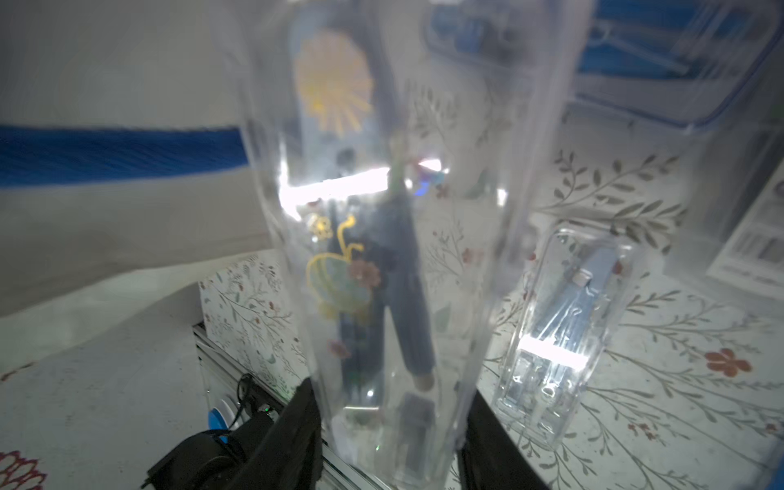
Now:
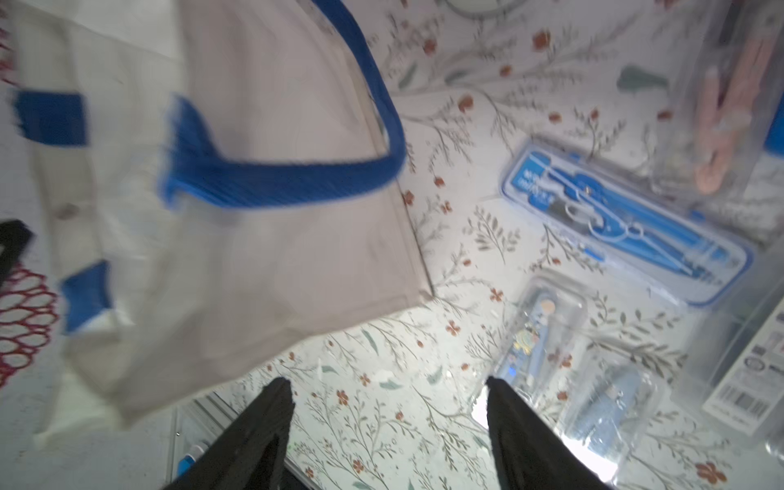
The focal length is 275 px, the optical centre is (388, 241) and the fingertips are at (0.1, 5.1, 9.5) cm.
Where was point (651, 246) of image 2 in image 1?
[623, 49]
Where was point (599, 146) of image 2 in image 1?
out of view
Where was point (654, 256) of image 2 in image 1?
[629, 66]
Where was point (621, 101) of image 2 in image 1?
out of view
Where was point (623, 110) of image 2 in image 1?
out of view
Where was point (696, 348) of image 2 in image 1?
[701, 194]
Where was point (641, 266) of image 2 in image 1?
[613, 87]
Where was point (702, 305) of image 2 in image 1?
[705, 122]
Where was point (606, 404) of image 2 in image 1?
[573, 293]
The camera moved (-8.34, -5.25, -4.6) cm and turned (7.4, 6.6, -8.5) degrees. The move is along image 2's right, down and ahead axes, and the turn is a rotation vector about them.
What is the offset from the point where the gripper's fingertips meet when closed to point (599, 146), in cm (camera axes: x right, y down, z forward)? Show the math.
Same point in image 1: out of view, so can't triangulate
Estimated depth ~ 22.2 cm
Right of the camera ~ 17.1 cm
Down from the camera ~ -7.2 cm
From the fingertips = (right, down, depth) - fingertips = (17.1, -7.2, 22.2) - (0.1, 5.1, 9.5) = (17.0, -12.3, 12.7) cm
Between the fingers? no
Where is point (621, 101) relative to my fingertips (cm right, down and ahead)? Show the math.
Same point in image 1: out of view, so can't triangulate
Estimated depth ~ 21.4 cm
Right of the camera ~ 18.3 cm
Down from the camera ~ -10.2 cm
From the fingertips = (right, down, depth) - fingertips = (18.3, -10.2, 21.4) - (0.1, 5.1, 9.5) = (18.2, -15.3, 11.9) cm
Between the fingers? no
